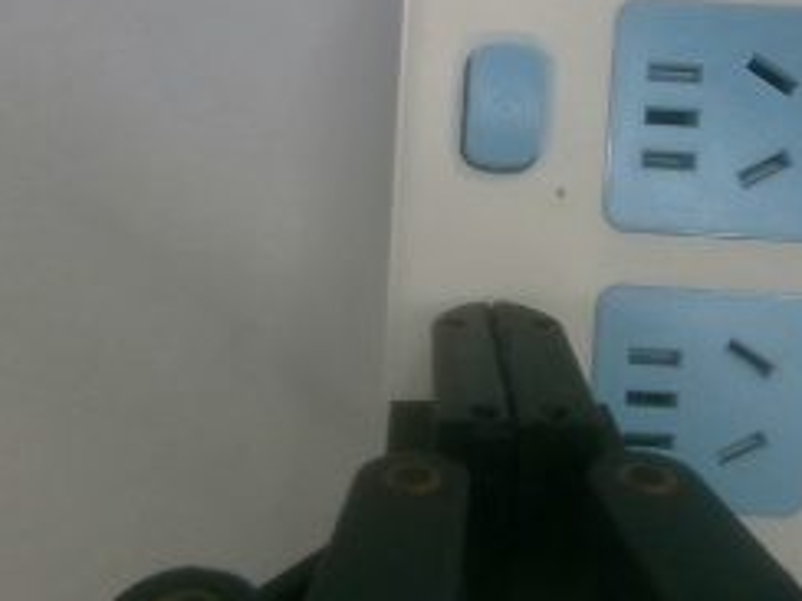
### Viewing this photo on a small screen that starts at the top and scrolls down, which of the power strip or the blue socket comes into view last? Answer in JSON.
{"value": "the blue socket"}

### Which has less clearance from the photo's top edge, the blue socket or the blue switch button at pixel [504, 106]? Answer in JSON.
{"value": "the blue switch button"}

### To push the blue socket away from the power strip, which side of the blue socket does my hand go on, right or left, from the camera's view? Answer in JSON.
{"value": "left"}

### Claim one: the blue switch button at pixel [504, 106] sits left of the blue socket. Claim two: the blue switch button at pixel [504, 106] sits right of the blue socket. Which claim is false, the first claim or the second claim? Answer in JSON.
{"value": "the second claim"}

